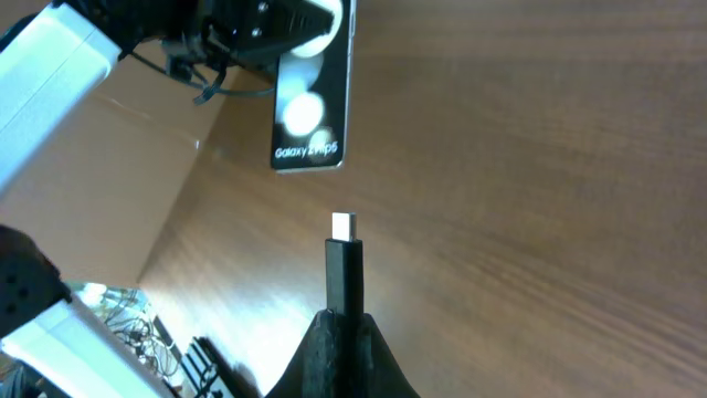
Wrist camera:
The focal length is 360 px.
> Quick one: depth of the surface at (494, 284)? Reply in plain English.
Estimated at 38.5 cm.
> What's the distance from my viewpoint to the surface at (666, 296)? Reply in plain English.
Close to 30.0 cm.
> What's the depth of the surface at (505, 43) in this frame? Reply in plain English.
Its depth is about 47.9 cm.
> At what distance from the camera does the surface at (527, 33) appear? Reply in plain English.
It's roughly 46.3 cm from the lens.
